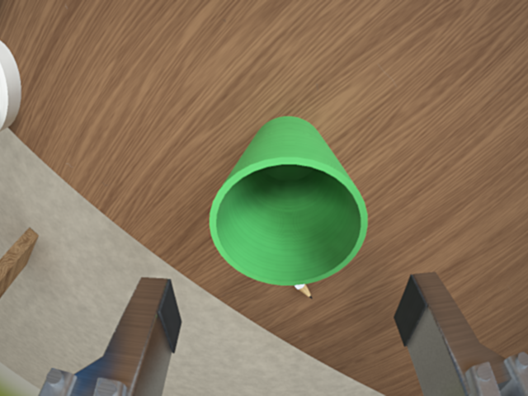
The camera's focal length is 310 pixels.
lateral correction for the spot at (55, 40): left
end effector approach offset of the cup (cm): 10.2
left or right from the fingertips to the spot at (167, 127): left
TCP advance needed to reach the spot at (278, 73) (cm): 13.3
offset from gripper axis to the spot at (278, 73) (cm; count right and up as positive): [0.0, 5.6]
